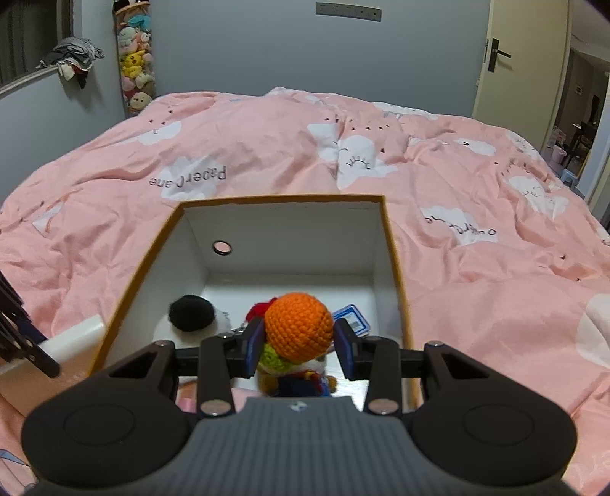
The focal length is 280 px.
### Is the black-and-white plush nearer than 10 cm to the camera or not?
no

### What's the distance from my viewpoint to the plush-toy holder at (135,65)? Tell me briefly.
Roughly 144.4 cm.

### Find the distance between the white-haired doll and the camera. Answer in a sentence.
I don't see a white-haired doll.

